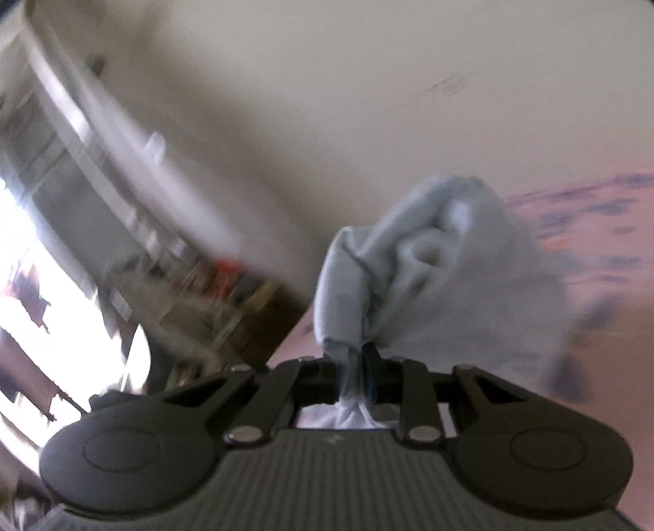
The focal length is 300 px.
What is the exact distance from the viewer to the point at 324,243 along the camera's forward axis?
32.65 inches

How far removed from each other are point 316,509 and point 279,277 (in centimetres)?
79.0

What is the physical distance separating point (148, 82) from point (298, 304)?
77.5 cm

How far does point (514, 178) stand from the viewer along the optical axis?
39.2 cm

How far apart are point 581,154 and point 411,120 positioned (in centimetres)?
26.1

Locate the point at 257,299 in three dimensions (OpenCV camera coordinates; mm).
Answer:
(-216, 71, 813)

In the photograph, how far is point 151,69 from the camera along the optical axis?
0.57 meters

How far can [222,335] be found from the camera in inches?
29.67

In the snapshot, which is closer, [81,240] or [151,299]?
[151,299]

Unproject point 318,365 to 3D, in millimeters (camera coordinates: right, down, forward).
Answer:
(-6, 31, 102)

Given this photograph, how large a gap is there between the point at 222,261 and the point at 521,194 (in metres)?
0.85

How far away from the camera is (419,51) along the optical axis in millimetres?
318

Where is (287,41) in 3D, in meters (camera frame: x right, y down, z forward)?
(-0.080, -0.378, 0.386)

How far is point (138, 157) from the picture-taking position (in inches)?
27.60

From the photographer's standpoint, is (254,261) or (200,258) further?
(200,258)

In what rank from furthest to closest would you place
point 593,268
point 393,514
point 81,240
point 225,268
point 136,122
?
point 81,240
point 225,268
point 136,122
point 593,268
point 393,514

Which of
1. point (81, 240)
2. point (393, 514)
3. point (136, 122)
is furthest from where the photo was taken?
point (81, 240)

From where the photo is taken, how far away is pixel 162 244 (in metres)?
1.01

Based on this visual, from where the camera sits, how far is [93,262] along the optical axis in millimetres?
1369

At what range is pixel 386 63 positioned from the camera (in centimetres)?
35.5

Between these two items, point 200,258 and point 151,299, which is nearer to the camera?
point 151,299

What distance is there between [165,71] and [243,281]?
63.8 centimetres

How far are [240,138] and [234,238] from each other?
26.2cm
